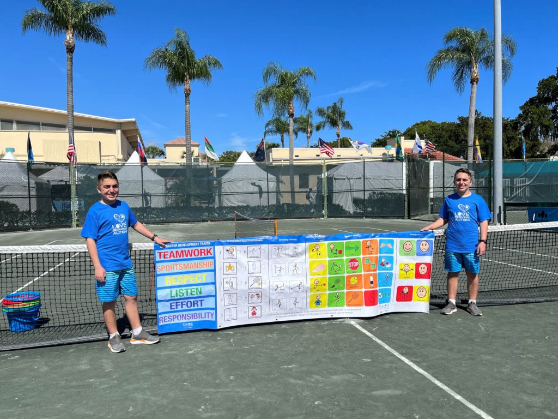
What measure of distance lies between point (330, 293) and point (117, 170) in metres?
20.2

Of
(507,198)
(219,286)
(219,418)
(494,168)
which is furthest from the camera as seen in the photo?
(507,198)

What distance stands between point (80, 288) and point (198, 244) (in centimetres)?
335

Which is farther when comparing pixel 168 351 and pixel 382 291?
pixel 382 291

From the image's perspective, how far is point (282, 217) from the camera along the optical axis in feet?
80.7

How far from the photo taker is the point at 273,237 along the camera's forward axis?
5.35 meters

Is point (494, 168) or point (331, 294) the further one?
point (494, 168)

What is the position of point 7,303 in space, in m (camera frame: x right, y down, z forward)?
(-3.28, 1.13, 5.05)

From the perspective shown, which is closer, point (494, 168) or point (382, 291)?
point (382, 291)

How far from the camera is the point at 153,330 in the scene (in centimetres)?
509

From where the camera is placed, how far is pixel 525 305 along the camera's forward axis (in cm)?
588

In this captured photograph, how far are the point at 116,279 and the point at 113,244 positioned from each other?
0.38m

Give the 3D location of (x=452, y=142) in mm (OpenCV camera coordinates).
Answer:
(28546, -11104, 69000)

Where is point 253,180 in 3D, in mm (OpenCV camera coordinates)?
(-1509, -1667, 24375)

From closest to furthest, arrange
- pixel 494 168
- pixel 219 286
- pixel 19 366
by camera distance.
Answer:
pixel 19 366, pixel 219 286, pixel 494 168

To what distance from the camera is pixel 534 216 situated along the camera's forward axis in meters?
14.9

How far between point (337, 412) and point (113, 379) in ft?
6.62

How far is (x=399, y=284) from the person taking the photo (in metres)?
5.55

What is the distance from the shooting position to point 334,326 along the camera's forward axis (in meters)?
5.14

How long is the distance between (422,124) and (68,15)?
67669mm

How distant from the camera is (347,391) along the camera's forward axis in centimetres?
346

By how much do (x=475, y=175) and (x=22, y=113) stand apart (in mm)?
41719

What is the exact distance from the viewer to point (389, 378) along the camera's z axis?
3.68m
